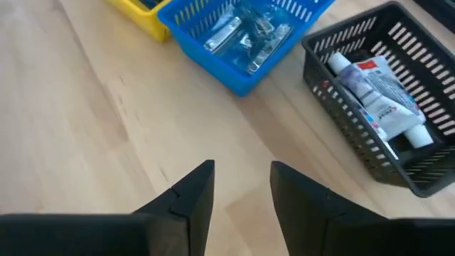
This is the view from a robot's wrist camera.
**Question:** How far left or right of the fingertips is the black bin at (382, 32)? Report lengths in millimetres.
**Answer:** right by 152

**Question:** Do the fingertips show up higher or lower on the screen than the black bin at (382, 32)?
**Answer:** lower

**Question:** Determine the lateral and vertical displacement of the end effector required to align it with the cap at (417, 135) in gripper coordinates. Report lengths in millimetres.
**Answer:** right by 165; down by 23

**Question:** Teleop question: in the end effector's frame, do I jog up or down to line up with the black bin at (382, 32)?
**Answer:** up

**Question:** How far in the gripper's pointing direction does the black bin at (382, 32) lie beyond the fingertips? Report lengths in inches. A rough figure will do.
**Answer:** 6

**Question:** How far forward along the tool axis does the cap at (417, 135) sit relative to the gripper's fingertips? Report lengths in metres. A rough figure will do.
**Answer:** 0.10

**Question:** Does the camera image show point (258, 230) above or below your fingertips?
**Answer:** below

